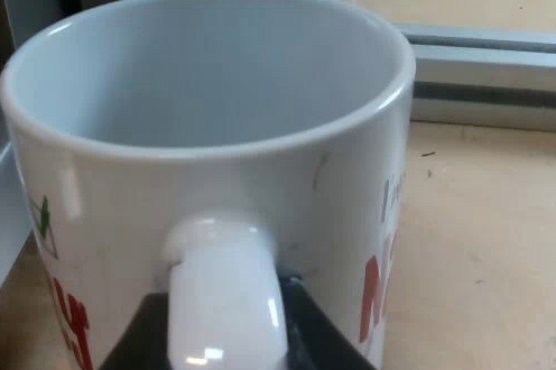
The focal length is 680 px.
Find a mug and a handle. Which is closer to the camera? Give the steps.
Mug: pixel (207, 137), depth ≈ 17.9 cm
Handle: pixel (228, 347), depth ≈ 9.0 cm
Compare the depths: 9.0 < 17.9
Closer: handle
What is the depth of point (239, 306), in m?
0.096
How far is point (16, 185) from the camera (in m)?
0.201
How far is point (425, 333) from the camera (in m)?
0.207
